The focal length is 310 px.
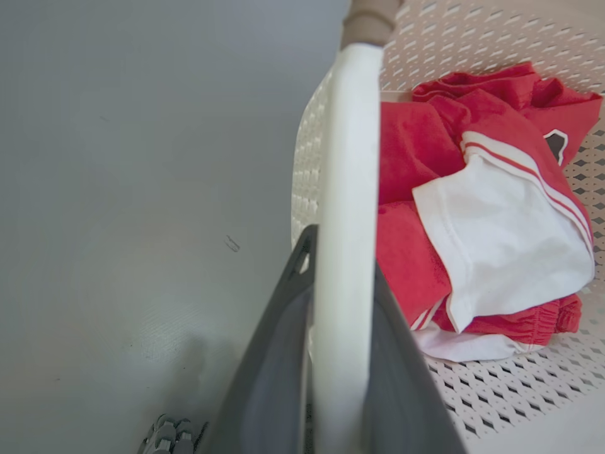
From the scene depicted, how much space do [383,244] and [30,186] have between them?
38.3cm

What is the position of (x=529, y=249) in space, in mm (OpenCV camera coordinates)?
(138, 14, 176)

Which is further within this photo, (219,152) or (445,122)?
(219,152)

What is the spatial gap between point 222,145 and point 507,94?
0.291 m

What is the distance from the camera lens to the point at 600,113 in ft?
0.681

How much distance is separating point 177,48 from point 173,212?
0.189 m

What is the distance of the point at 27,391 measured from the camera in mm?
342

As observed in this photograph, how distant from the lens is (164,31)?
13.71 inches

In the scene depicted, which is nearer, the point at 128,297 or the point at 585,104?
the point at 585,104

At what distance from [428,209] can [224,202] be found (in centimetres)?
26.2

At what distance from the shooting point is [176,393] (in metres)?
0.385

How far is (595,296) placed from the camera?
21.7 cm

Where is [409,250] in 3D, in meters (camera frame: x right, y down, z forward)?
(0.061, 0.013, 0.171)

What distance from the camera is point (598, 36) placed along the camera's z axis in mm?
158

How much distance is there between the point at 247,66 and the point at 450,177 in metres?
0.293

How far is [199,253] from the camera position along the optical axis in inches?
14.79

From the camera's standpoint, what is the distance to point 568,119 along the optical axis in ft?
0.634

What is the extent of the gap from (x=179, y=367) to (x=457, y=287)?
34.2 centimetres

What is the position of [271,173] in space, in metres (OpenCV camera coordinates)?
(-0.037, -0.066, 0.379)

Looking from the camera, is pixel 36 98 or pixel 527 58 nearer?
pixel 527 58

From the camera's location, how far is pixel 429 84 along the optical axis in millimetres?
191
